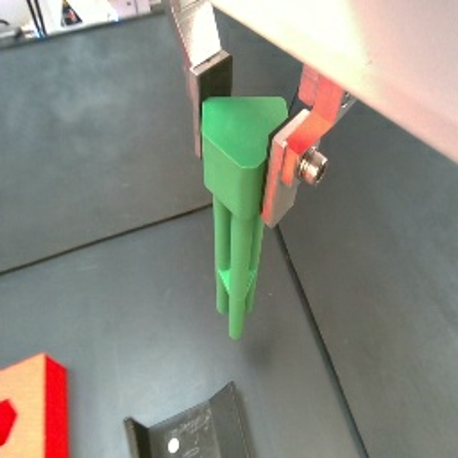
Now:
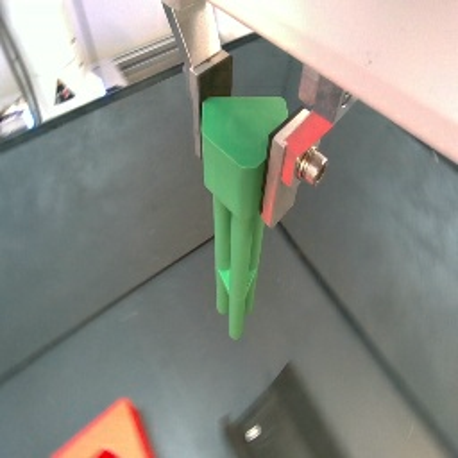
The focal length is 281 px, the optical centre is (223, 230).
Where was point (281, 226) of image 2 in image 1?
[276, 221]
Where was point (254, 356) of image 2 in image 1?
[202, 359]
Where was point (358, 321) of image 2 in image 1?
[334, 365]
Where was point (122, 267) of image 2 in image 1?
[89, 214]
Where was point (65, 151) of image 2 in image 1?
[40, 73]
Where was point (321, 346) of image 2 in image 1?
[281, 377]
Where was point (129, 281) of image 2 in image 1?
[95, 231]
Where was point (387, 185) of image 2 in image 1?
[406, 209]
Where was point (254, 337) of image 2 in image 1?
[208, 337]
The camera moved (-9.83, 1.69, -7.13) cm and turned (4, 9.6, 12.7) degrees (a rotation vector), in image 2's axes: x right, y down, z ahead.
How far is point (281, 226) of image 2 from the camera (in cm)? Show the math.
Match in image 1: (276, 221)
Lens distortion: small
Corrected for the turn = (276, 221) rotated by (-4, -9.6, -12.7) degrees = (228, 234)
Parallax in x = 228 - 281 = -53 px
Pixels from centre = 228 - 223 = 5 px
Depth = (focal length × move right - pixels from centre × move ahead) / parallax = (281 × (-9.83) - 5 × (-7.13)) / (-53) = (-2762.23 - (-35.65)) / (-53) = -2726.58 / (-53) = 51.4 cm
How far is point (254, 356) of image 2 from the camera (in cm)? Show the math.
Match in image 1: (202, 359)
Lens distortion: small, but non-square pixels can throw off triangulation
Estimated depth ≈ 40.1 cm
